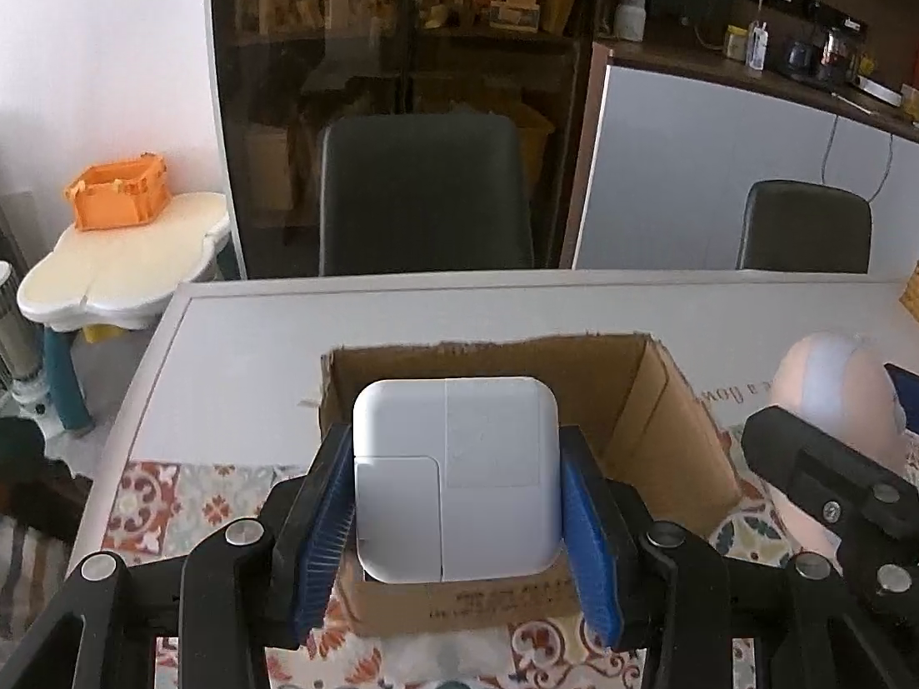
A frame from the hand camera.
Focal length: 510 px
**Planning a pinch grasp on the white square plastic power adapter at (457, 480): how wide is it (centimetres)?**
That'd be about 4.1 cm.

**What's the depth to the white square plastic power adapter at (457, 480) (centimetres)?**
Looks like 9.6 cm.

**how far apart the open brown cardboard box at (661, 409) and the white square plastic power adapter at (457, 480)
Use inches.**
That's roughly 11.3 in.

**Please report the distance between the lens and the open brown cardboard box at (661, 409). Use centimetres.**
About 34.0 cm from the camera.

